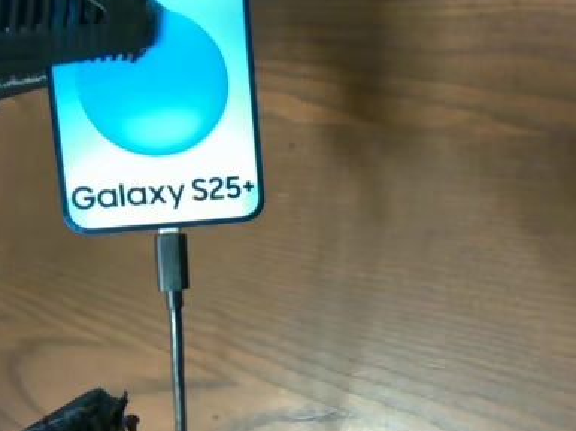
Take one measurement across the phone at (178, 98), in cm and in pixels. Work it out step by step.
Actual span ≈ 7.4 cm
Edges: (51, 109), (253, 93)
Span in the image = √((253 - 51)² + (109 - 93)²) = 203 px
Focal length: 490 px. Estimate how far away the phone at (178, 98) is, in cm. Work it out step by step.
Depth = focal length · actual span / span in the image = 490 · 7.4 / 203 = 17.9 cm
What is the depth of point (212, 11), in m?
0.180
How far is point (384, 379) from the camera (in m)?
0.285
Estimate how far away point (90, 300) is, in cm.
37.3
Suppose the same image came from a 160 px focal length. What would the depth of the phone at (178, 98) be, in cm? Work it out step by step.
Depth = focal length · actual span / span in the image = 160 · 7.4 / 203 = 5.8 cm
